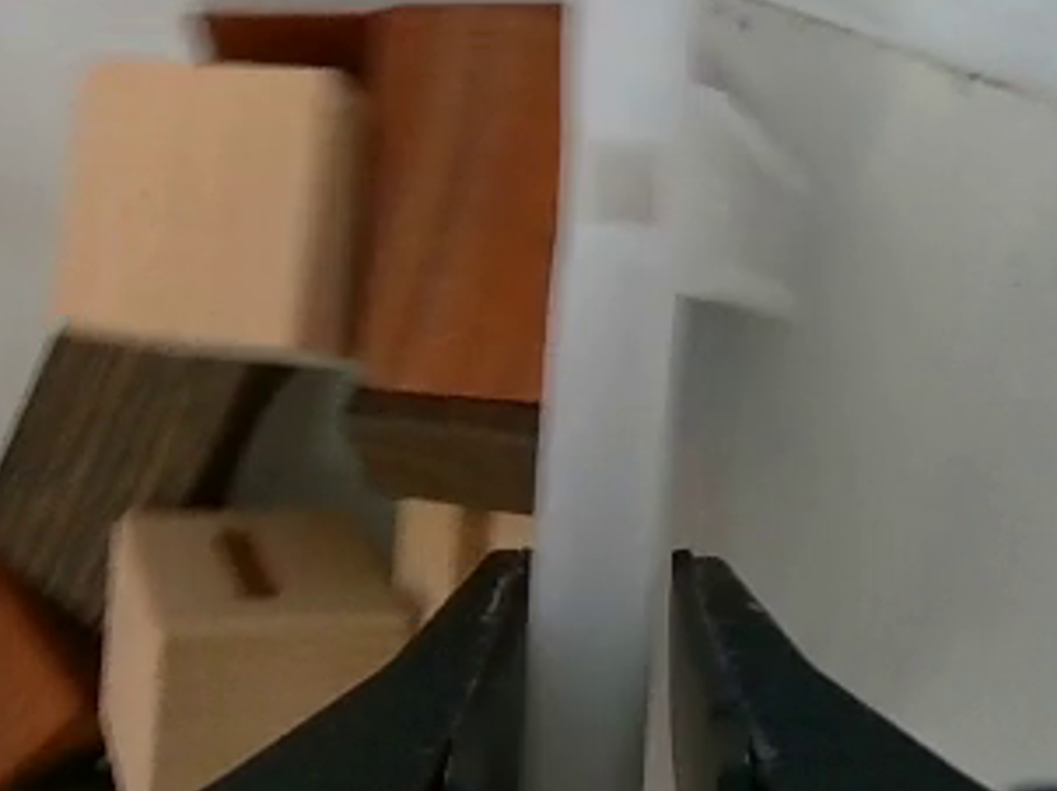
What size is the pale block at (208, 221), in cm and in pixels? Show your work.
True size ≈ 3.0 cm
Endpoints: (201, 347), (217, 67)
Size in pixels = √((217 - 201)² + (347 - 67)²) = 280 px
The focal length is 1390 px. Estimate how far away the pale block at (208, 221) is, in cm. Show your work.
Depth = focal length · true size / size in pixels = 1390 · 3.0 / 280 = 14.9 cm
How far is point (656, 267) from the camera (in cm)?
12.1
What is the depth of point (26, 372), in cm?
18.8
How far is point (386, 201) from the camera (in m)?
0.146
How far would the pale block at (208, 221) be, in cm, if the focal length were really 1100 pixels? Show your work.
Depth = focal length · true size / size in pixels = 1100 · 3.0 / 280 = 11.8 cm
